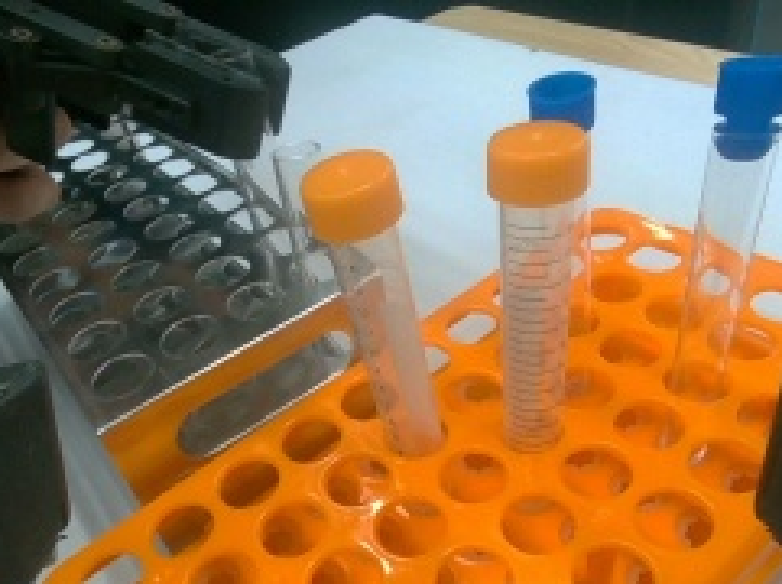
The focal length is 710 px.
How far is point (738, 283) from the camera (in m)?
0.182
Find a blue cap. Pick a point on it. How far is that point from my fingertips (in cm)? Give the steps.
Where the fingertips would meet: pixel (414, 430), depth ≈ 11.2 cm
Blue cap: pixel (754, 95), depth ≈ 15.4 cm
Ahead = object depth - fingertip depth = 15.4 - 11.2 = 4.2 cm
Right of the fingertips ≈ 7.8 cm
Down from the fingertips ≈ -7.1 cm
Distance = sqrt(ahead^2 + right^2 + down^2) = sqrt(4.2^2 + 7.8^2 + (-7.1)^2) = 11.4 cm
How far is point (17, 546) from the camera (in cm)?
7.2
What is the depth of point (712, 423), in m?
0.187
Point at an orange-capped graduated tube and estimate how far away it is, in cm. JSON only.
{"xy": [352, 196], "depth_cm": 14.3}
